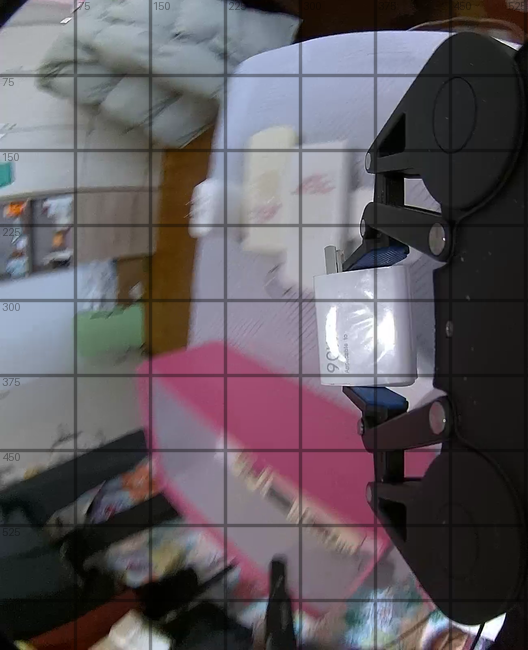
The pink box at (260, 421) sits 24.3 cm from the camera.
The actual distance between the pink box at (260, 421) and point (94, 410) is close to 192.2 cm.
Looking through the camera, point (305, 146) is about 21.8 cm away.
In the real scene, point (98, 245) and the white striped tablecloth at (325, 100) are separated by 188.0 cm, point to point.
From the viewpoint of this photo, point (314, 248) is 23.6 cm away.
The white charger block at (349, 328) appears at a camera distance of 12.6 cm.
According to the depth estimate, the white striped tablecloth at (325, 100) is 21.5 cm from the camera.
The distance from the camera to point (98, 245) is 161.9 cm.
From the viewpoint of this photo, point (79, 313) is 192.4 cm away.
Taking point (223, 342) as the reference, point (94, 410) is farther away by 128.4 cm.
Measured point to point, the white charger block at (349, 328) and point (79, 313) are 238.7 cm apart.
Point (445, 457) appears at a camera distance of 5.2 cm.
